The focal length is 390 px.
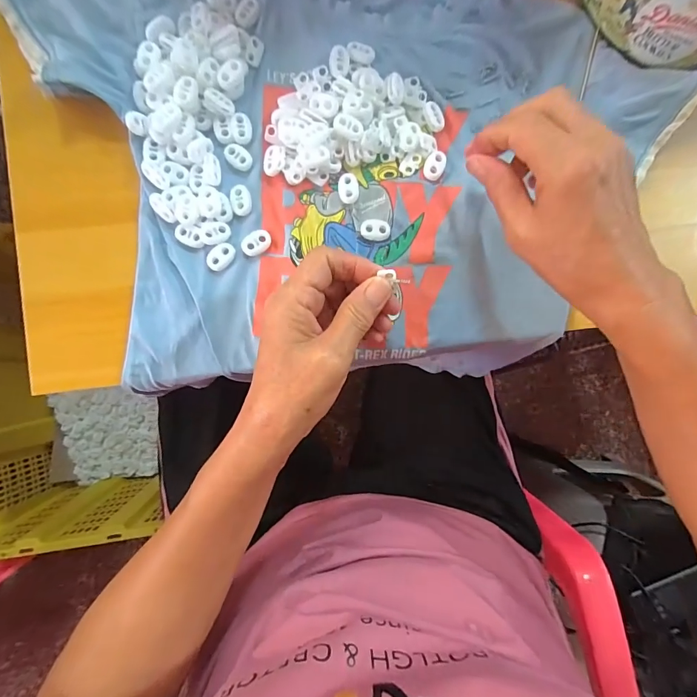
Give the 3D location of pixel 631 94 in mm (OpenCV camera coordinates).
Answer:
(231, -207, 316)

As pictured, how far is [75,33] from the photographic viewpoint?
28.2 cm

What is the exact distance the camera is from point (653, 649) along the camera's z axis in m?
0.485

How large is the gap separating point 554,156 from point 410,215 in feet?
0.367

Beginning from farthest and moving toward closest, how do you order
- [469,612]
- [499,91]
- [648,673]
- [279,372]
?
1. [648,673]
2. [499,91]
3. [469,612]
4. [279,372]

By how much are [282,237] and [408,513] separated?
0.266 metres

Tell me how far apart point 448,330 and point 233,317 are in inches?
6.47

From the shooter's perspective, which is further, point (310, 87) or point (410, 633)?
point (310, 87)

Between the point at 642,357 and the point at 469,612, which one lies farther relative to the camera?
the point at 469,612

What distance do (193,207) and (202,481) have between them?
19.0 centimetres

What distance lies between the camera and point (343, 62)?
0.959 feet

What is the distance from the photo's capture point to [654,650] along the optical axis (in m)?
0.485

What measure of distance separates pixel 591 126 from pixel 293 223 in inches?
7.64

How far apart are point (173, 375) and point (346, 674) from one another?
219 mm

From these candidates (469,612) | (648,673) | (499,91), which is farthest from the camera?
(648,673)

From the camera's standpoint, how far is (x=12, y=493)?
2.113 ft

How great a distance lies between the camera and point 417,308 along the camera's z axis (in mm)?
299

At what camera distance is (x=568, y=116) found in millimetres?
219

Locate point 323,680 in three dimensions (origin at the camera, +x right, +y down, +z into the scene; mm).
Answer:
(-14, 180, 211)

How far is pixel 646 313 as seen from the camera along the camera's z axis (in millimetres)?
218

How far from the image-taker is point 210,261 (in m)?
0.287

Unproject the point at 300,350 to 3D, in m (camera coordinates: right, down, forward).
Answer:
(-0.028, 0.001, 0.225)
